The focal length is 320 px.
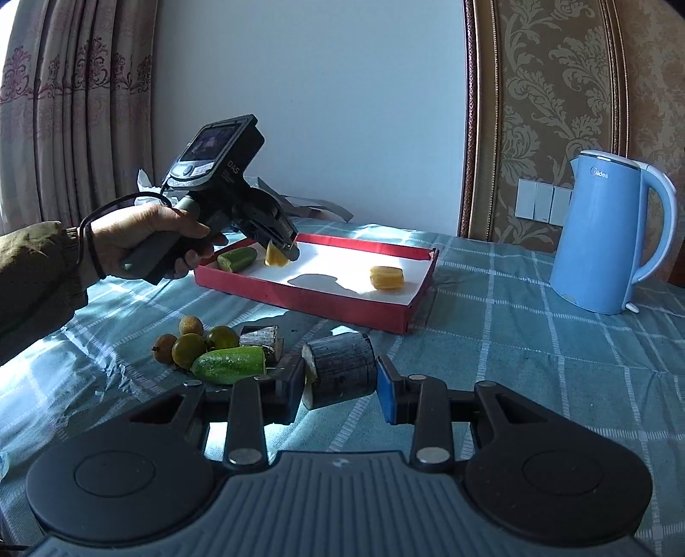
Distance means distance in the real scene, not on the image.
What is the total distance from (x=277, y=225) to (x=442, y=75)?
650mm

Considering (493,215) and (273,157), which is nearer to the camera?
(493,215)

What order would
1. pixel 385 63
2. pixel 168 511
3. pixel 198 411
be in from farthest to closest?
pixel 385 63, pixel 198 411, pixel 168 511

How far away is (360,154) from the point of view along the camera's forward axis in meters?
0.831

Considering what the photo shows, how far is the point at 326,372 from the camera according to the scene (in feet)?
0.415

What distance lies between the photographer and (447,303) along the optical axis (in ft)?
1.307

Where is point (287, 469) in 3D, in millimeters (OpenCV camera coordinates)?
(-10, 35, 53)

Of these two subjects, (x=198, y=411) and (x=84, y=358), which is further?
(x=84, y=358)

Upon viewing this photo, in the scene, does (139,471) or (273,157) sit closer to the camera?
(139,471)

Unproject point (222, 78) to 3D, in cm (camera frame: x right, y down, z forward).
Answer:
(-41.4, -73.3, 90.6)

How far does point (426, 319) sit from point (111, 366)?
357 millimetres

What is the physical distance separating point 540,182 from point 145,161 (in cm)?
144.9

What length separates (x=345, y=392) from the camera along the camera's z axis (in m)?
0.129

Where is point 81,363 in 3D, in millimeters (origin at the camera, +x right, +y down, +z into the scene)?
(-285, 87, 261)

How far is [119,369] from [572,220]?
0.624 m

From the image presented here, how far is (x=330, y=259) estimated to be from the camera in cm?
51.2

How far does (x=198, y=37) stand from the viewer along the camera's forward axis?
86.8cm

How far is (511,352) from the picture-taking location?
29.8 cm

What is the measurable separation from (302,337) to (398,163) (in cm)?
63.0

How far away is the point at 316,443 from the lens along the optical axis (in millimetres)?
210

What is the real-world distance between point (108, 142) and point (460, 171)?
120.7cm

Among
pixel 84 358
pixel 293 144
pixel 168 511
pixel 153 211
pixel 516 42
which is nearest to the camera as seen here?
pixel 168 511

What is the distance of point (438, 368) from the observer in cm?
28.4
